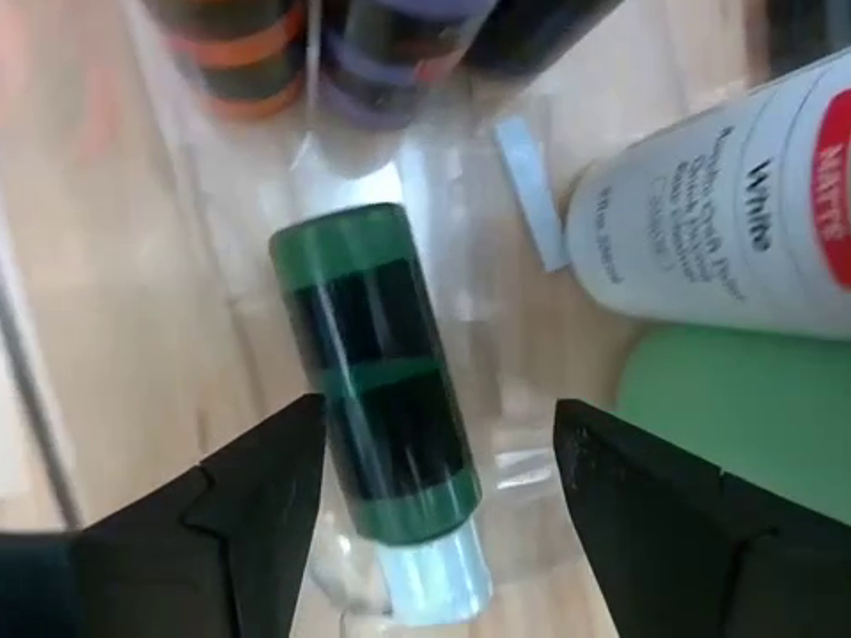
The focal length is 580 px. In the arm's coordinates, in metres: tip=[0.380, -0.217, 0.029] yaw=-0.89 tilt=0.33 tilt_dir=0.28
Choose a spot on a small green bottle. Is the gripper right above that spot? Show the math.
Small green bottle: pixel (380, 408)
Where the gripper would land: (435, 411)
Error right in the image ≈ -0.012 m
Error up in the image ≈ 0.001 m
Image right, in the arm's axes = (cos(yaw), sin(yaw)) = (cos(-0.89), sin(-0.89)) = (0.629, -0.777)
Image up, in the arm's axes = (-sin(yaw), cos(yaw)) = (0.777, 0.629)
Move = error right × image right + error up × image up = -0.012 × (0.629, -0.777) + 0.001 × (0.777, 0.629) = (-0.007, 0.010) m
Goal = tip + move = (0.380, -0.217) + (-0.007, 0.010) = (0.373, -0.207) m
Distance to move = √((-0.007)² + 0.010²) = 0.012 m
Lined up (within 0.02 m)? 0.012 < 0.02, so yes
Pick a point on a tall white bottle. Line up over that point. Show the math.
Tall white bottle: pixel (779, 195)
Where the gripper would land: (435, 411)
Error right in the image ≈ 0.046 m
Error up in the image ≈ 0.039 m
Image right, in the arm's axes = (cos(yaw), sin(yaw)) = (cos(-0.89), sin(-0.89)) = (0.629, -0.777)
Image up, in the arm's axes = (-sin(yaw), cos(yaw)) = (0.777, 0.629)
Move = error right × image right + error up × image up = 0.046 × (0.629, -0.777) + 0.039 × (0.777, 0.629) = (0.059, -0.011) m
Goal = tip + move = (0.380, -0.217) + (0.059, -0.011) = (0.439, -0.228) m
Distance to move = √(0.059² + (-0.011)²) = 0.060 m
Lined up to begin with (within 0.02 m)? 0.060 ≥ 0.02, so no
